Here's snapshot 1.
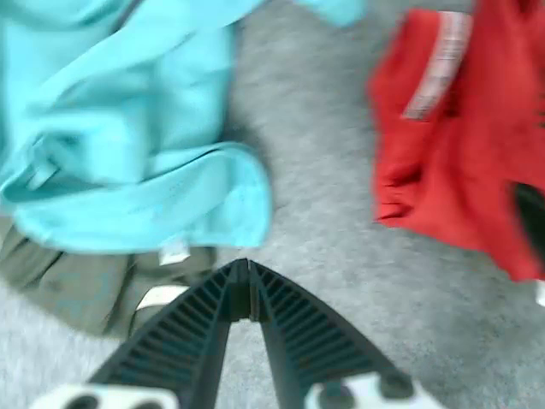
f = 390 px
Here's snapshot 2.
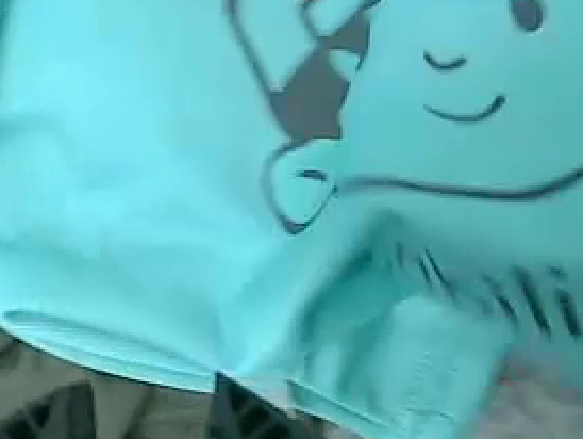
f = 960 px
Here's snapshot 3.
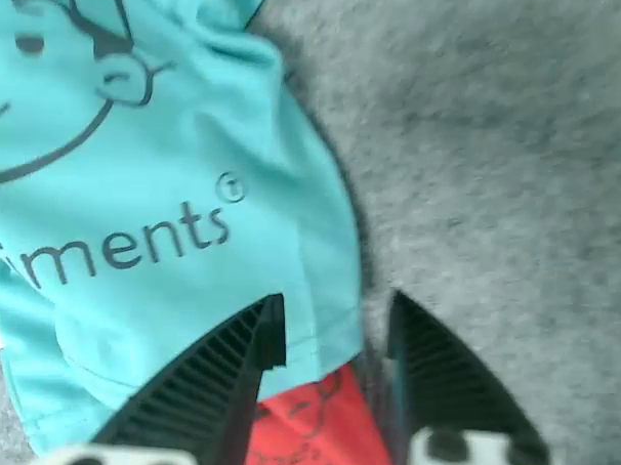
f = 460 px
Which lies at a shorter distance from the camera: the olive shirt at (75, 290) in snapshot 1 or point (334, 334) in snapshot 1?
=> point (334, 334) in snapshot 1
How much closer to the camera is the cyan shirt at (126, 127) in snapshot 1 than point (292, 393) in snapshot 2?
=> 5.7 cm
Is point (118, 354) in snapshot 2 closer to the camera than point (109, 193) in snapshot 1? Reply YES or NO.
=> NO
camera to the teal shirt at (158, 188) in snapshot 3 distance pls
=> ~16.1 cm
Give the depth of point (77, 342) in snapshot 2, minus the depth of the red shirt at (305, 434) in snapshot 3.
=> 4.3 cm
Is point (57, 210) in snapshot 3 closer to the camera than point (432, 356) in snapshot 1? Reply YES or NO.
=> YES
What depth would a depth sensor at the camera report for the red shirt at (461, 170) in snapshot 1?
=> ~20.1 cm
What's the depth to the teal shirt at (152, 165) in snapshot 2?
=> ~22.4 cm
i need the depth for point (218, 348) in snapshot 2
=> ~22.4 cm
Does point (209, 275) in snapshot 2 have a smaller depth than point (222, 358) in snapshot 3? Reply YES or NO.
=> NO
